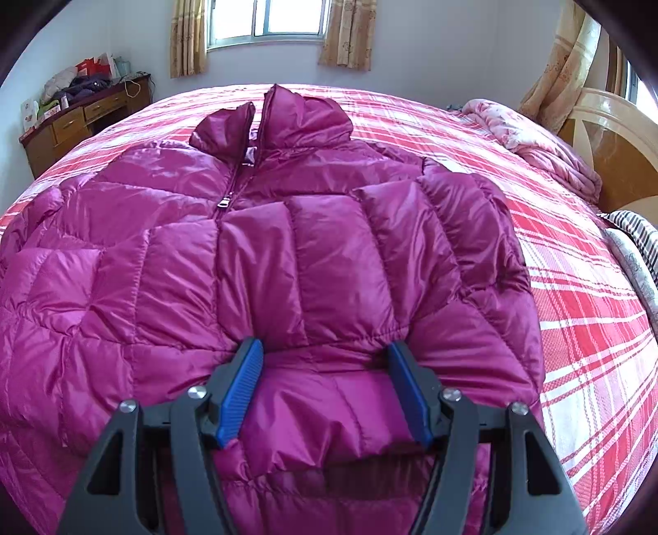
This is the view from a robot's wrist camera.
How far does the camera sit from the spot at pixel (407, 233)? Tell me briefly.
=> 5 inches, roughly.
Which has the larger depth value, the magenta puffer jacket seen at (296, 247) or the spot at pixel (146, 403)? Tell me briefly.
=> That would be the magenta puffer jacket seen at (296, 247).
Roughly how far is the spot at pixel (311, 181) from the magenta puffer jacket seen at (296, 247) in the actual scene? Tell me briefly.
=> I get 3 inches.
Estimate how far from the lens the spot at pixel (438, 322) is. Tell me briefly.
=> 4 inches or so.
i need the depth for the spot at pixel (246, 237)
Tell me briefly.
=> 5 inches from the camera.
